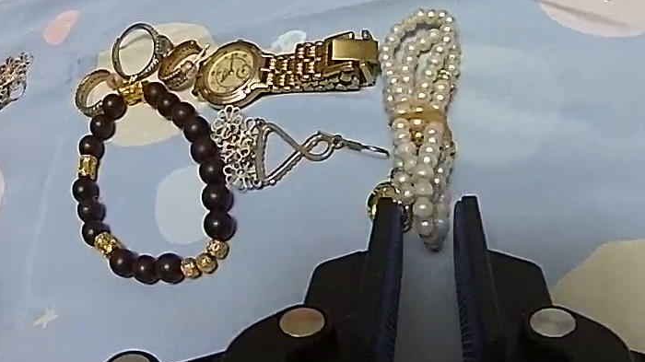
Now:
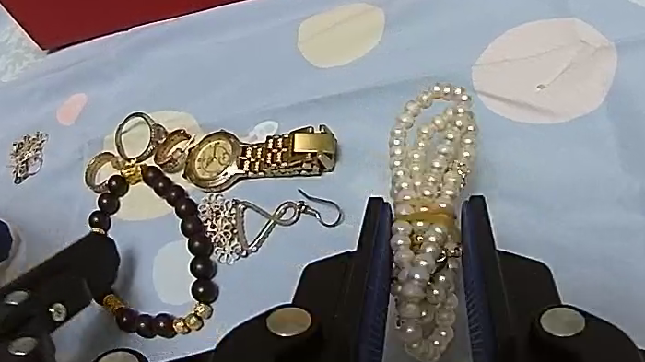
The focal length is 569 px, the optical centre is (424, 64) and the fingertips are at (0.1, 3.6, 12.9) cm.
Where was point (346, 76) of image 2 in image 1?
out of view
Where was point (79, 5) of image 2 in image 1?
out of view
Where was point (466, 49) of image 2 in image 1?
out of view
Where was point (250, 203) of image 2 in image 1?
[275, 124]
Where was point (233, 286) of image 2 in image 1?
[253, 222]
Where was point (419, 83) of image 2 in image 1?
out of view
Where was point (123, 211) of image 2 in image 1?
[119, 135]
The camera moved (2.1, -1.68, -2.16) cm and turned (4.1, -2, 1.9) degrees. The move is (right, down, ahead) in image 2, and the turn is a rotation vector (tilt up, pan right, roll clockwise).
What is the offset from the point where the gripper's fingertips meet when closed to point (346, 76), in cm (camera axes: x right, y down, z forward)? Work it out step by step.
Same point in image 1: out of view, so can't triangulate
Estimated depth ≈ 19.9 cm
Right of the camera = (x - centre x) × depth / focal length = (346 - 424) × 19.9 / 569 = -2.7 cm
Down from the camera = (y - centre y) × depth / focal length = (76 - 64) × 19.9 / 569 = 0.4 cm
Offset = (right, down, depth) - fingertips = (-2.7, 0.4, 19.9) - (0.1, 3.6, 12.9) = (-2.8, -3.2, 7.0) cm
Between the fingers? no
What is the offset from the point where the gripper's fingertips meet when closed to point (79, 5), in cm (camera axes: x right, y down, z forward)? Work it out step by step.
Same point in image 1: out of view, so can't triangulate
Estimated depth ≈ 22.9 cm
Right of the camera ≈ -16.1 cm
Down from the camera ≈ -2.8 cm
Offset = (right, down, depth) - fingertips = (-16.1, -2.8, 22.9) - (0.1, 3.6, 12.9) = (-16.2, -6.4, 10.0) cm
Between the fingers? no
